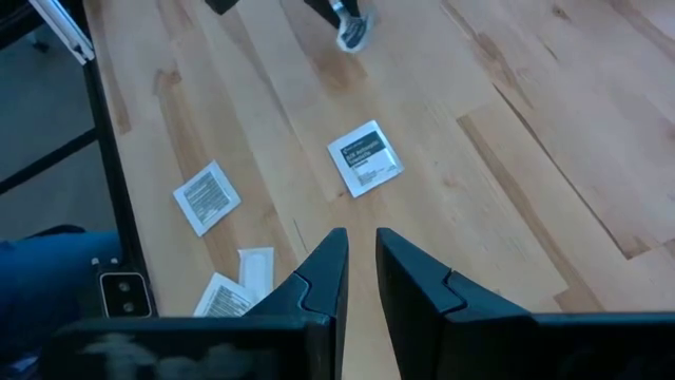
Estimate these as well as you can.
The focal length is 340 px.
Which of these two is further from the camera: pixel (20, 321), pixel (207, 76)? Pixel (20, 321).
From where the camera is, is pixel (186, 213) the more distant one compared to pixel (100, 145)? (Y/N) N.
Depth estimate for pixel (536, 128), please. Around 27.8 cm.
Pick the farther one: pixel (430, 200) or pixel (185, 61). Pixel (185, 61).
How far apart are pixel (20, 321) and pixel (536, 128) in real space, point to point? Around 82.3 cm.
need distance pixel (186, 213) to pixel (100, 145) Around 15.0 cm.
